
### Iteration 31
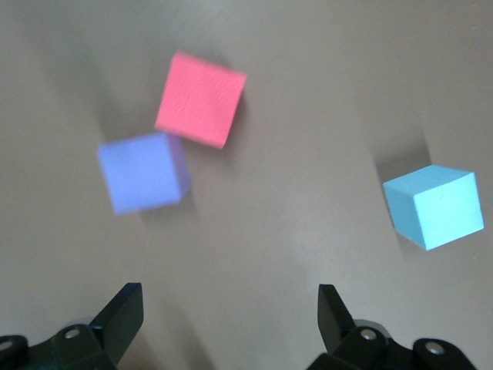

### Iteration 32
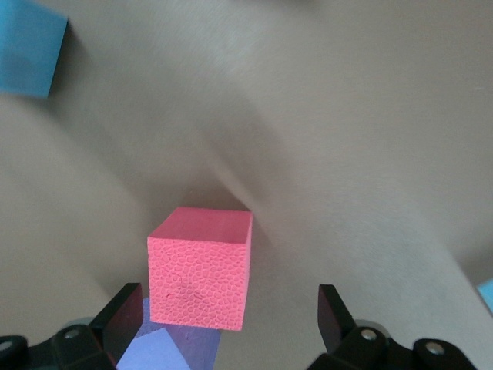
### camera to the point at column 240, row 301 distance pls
~185 mm

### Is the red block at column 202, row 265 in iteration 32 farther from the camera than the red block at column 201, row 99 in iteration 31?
no

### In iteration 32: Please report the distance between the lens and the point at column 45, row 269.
~262 mm

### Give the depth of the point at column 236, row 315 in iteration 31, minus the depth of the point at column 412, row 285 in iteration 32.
124 mm

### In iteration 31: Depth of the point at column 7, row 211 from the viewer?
~321 mm

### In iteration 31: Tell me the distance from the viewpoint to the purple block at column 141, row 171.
~260 mm

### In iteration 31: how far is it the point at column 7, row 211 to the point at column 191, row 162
~208 mm

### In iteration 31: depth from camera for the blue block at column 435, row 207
~282 mm

